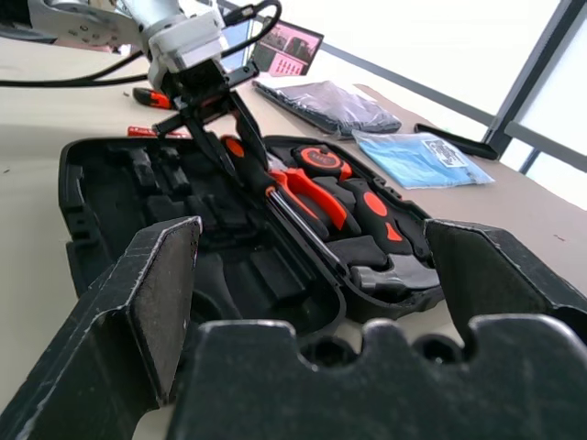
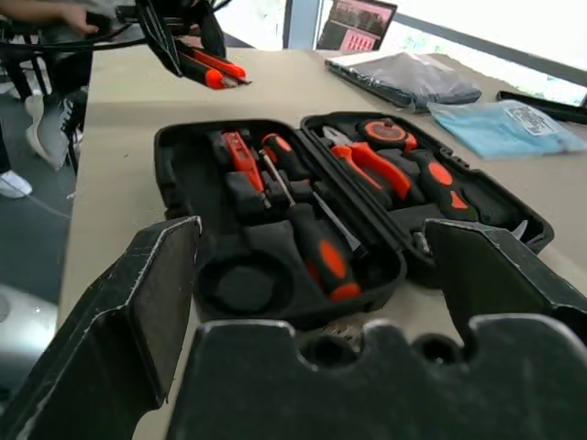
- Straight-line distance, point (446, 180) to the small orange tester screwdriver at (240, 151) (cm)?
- 19.3 cm
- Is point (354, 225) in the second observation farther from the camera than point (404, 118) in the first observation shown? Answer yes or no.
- no
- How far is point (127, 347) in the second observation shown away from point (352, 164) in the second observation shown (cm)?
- 29.2 cm
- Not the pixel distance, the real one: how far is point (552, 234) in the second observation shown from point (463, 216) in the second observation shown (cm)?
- 7.0 cm
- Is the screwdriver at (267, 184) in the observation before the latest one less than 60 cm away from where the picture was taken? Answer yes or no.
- yes
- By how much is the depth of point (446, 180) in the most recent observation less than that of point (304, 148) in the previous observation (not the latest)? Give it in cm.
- 9.2 cm
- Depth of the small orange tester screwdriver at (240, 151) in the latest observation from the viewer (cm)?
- 35.0 cm
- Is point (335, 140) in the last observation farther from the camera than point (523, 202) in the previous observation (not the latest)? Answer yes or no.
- no
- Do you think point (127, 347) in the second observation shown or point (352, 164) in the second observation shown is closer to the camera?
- point (127, 347) in the second observation shown
